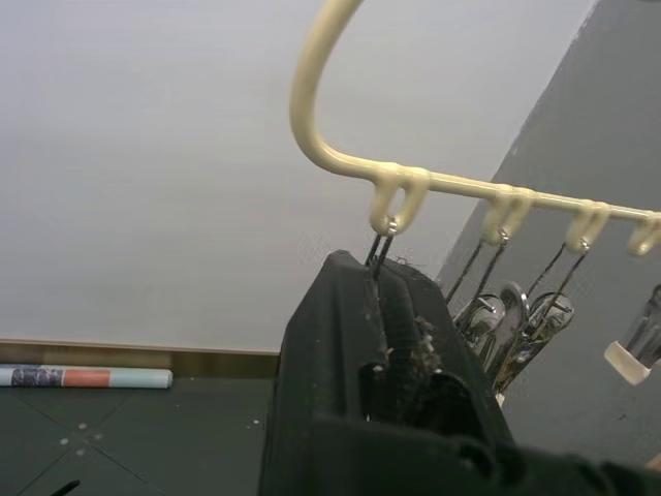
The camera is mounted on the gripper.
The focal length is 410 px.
From where the picture was taken, the spot at column 630, row 74 is about 0.719 metres away.
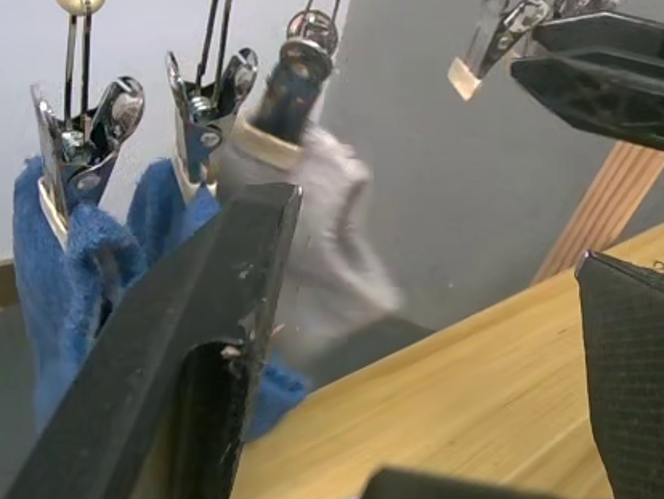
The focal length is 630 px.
From where the picture was taken, the spot at column 262, row 263 is about 0.075 metres away.
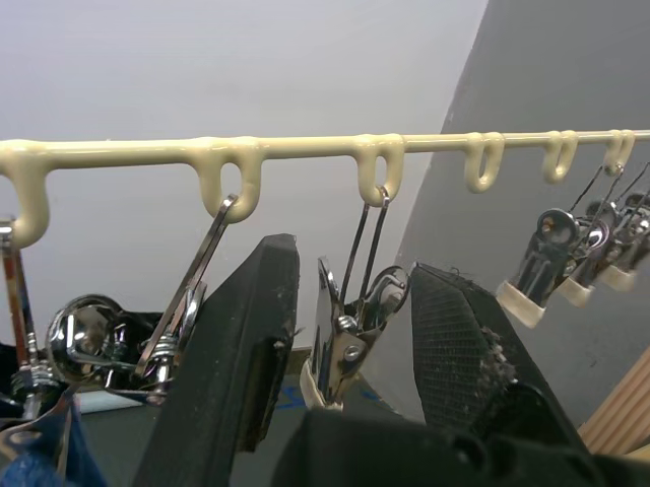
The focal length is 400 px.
From where the picture was taken, the spot at column 473, row 292 is about 0.083 metres away.
